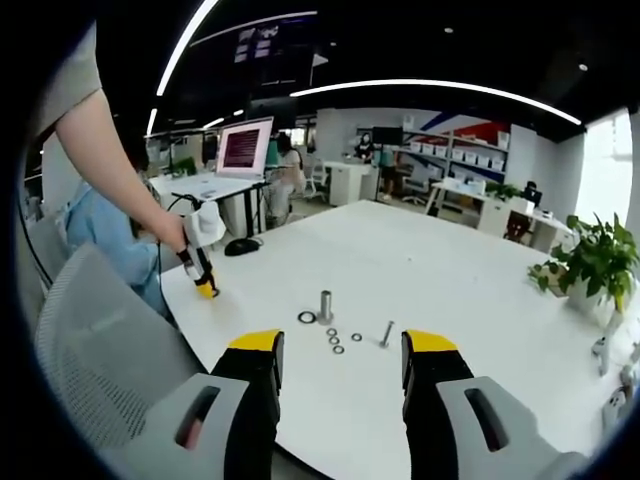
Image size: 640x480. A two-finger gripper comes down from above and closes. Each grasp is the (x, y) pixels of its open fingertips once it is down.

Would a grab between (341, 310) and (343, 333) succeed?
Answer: No

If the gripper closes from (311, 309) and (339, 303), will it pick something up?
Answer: Yes

